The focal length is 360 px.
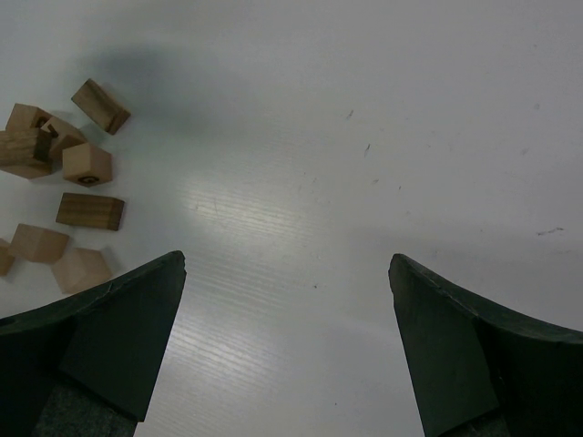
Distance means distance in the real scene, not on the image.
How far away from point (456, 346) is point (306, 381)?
0.212 meters

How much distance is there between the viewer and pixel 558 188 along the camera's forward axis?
0.264 metres

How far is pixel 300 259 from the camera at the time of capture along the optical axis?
0.293 metres

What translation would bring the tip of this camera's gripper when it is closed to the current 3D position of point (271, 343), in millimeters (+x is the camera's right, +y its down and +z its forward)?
(-17, 82, 134)

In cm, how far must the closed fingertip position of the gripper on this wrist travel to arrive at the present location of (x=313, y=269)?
14.3

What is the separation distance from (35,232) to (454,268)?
35.9 centimetres

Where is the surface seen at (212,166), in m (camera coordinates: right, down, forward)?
(-0.079, -0.046, 0.328)

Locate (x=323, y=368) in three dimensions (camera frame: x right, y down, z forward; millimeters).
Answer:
(19, 115, 271)

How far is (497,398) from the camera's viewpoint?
6.8 cm

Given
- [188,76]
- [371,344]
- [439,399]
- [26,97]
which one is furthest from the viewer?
[26,97]

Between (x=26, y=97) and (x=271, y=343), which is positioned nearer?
(x=271, y=343)

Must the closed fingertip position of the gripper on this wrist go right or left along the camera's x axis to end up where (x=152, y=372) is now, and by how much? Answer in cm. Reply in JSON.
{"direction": "left", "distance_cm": 4.4}

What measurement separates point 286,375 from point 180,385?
0.090 metres

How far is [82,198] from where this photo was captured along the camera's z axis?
334 mm

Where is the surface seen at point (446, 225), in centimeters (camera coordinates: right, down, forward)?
(11.4, 0.7, 27.5)

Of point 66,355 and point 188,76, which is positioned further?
point 188,76

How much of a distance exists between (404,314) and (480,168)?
19.7 cm

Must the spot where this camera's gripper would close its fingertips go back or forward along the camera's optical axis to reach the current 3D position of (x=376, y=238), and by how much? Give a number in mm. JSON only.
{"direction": "forward", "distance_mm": 134}

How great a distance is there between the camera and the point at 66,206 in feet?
1.103

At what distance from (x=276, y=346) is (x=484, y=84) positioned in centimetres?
27.1

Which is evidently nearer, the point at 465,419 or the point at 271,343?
the point at 465,419

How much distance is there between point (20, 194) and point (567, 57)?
52.2 centimetres

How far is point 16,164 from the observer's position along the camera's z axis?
33.1cm

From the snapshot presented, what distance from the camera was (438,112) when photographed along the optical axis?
0.295 metres

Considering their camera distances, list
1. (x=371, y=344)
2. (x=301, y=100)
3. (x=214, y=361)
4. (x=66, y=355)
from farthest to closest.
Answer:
1. (x=301, y=100)
2. (x=214, y=361)
3. (x=371, y=344)
4. (x=66, y=355)

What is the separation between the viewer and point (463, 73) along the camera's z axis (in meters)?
0.298

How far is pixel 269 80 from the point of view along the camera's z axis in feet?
1.101
